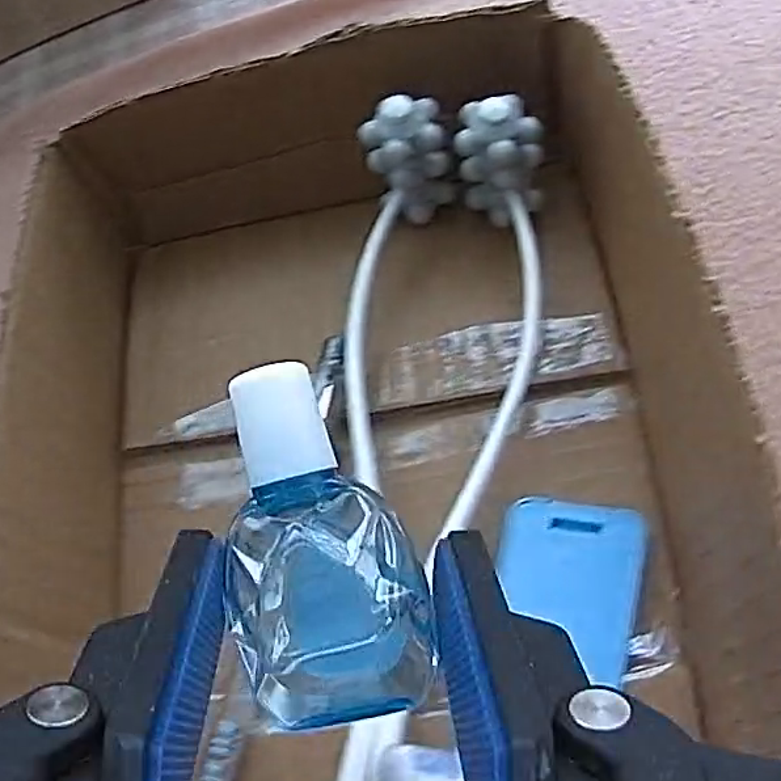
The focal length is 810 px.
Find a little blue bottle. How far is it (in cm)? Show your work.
Pixel: (325, 581)
Edge pixels: (281, 364), (352, 720)
Size in pixels = √((352 - 281)² + (720 - 364)²) = 363 px
Real size ≈ 5.4 cm
Distance from the camera = focal length × real size / size in pixels = 810 × 5.4 / 363 = 12.0 cm
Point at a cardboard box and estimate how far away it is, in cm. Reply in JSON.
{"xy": [194, 226], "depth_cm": 27.4}
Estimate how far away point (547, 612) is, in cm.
18.2
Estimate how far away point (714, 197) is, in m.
0.238
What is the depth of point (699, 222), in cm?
23.5
